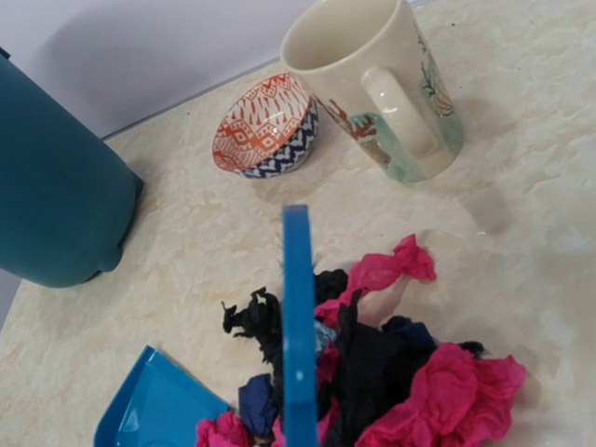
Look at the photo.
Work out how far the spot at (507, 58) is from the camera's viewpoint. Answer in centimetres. about 38.1 cm
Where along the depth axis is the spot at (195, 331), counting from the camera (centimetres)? about 43.3 cm
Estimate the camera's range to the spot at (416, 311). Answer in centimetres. about 31.6 cm
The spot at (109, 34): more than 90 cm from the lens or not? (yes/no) no
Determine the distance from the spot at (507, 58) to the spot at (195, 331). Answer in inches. about 14.7 in
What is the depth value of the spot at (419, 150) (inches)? about 10.7 in
